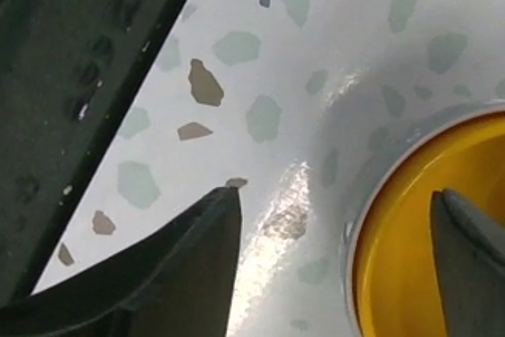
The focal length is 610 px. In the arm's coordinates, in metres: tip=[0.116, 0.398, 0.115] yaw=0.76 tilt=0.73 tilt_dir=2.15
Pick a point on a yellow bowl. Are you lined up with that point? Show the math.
Yellow bowl: at (502, 158)
Spot straight below the gripper: (294, 130)
Gap right in the picture ~ 0.071 m
Gap up in the picture ~ -0.004 m
Picture right, in the arm's axes = (cos(yaw), sin(yaw)) = (cos(0.76), sin(0.76)) = (0.725, 0.689)
Picture up, in the arm's axes = (-sin(yaw), cos(yaw)) = (-0.689, 0.725)
Move = gap right * picture right + gap up * picture up = 0.071 * (0.725, 0.689) + (-0.004) * (-0.689, 0.725) = (0.054, 0.046) m
Target = tip + move = (0.116, 0.398) + (0.054, 0.046) = (0.170, 0.444) m
Distance to move = sqrt(0.054**2 + 0.046**2) = 0.071 m
Lined up (within 0.02 m)? 0.071 >= 0.02, so no
